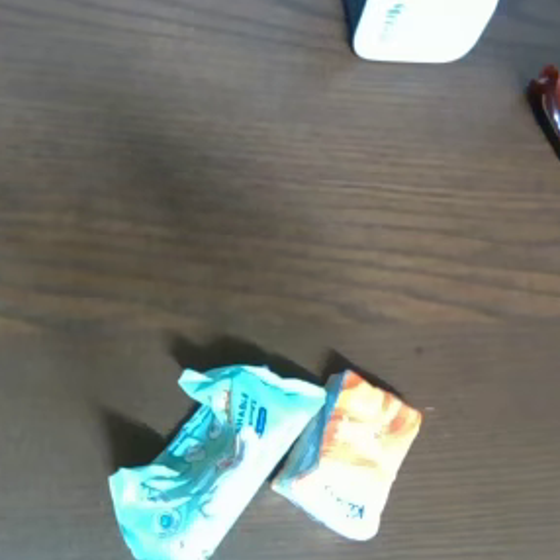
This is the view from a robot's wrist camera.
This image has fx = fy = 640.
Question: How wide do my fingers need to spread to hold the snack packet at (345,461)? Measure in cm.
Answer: The breadth of the snack packet at (345,461) is about 5.1 centimetres.

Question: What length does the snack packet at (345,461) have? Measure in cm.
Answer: Judging from the image, the snack packet at (345,461) is about 7.5 centimetres long.

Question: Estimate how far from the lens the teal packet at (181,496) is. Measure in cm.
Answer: The range from the camera to the teal packet at (181,496) is 29.6 centimetres.

